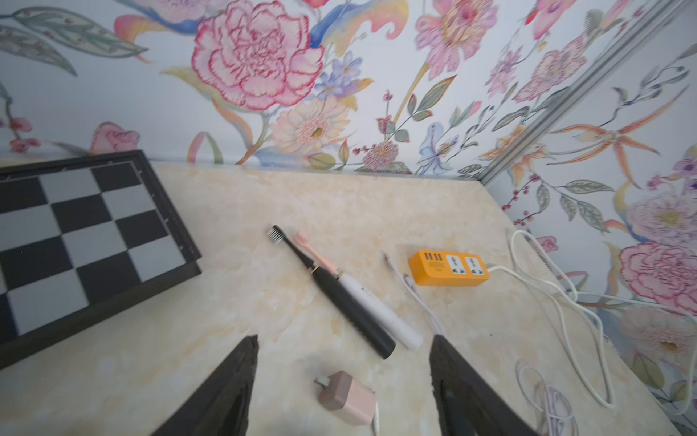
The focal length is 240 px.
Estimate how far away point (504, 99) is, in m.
0.57
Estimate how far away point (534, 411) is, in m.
0.36
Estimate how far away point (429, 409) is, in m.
0.30
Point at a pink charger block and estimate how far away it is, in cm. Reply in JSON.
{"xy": [347, 397], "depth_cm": 23.2}
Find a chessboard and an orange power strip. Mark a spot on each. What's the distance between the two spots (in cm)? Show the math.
Chessboard: pixel (76, 233), depth ≈ 22.0 cm
Orange power strip: pixel (448, 267), depth ≈ 42.3 cm
Offset across the image ≈ 42.6 cm
Depth offset = 42.3 - 22.0 = 20.3 cm
Total distance = √(offset across the image² + depth offset²) = √(42.6² + 20.3²) = 47.2 cm
